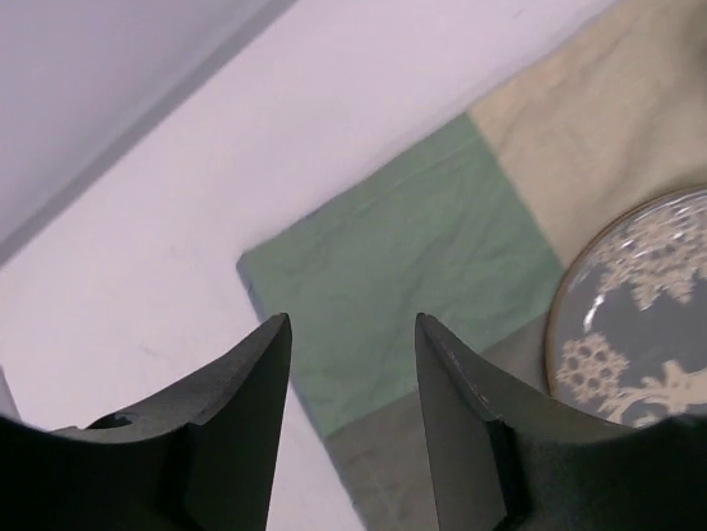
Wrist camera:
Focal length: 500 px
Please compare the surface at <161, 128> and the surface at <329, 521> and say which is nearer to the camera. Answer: the surface at <329, 521>
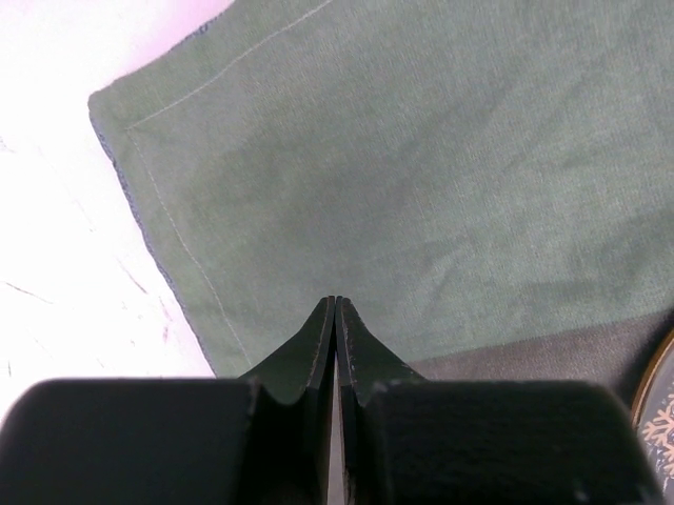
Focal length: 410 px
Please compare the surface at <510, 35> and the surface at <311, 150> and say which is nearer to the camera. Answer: the surface at <510, 35>
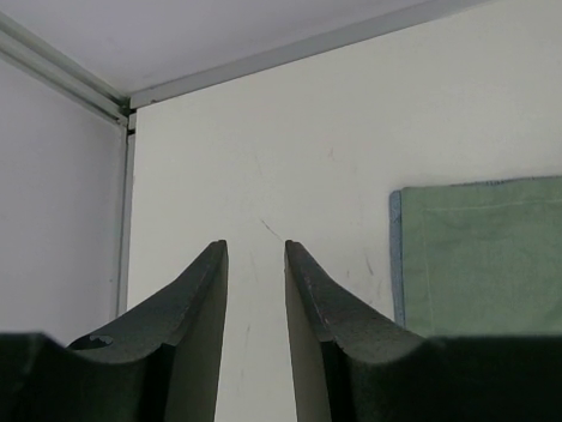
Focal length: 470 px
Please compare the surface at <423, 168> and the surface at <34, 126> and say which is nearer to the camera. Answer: the surface at <423, 168>
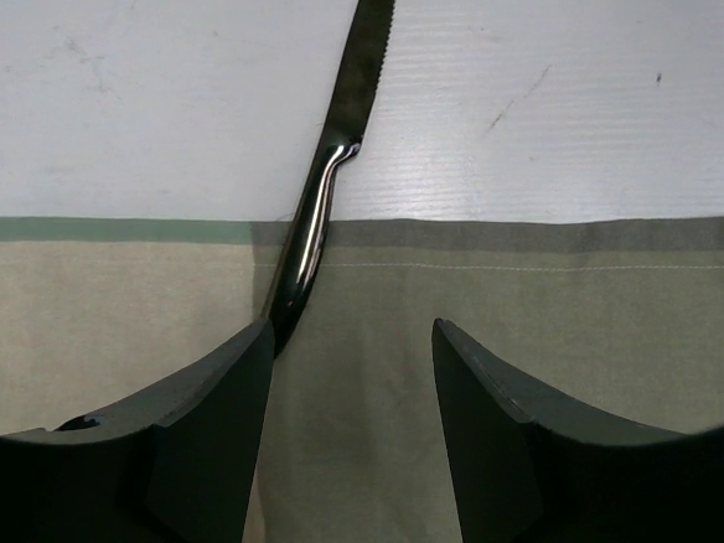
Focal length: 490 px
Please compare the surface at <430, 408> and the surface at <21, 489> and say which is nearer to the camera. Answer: the surface at <21, 489>
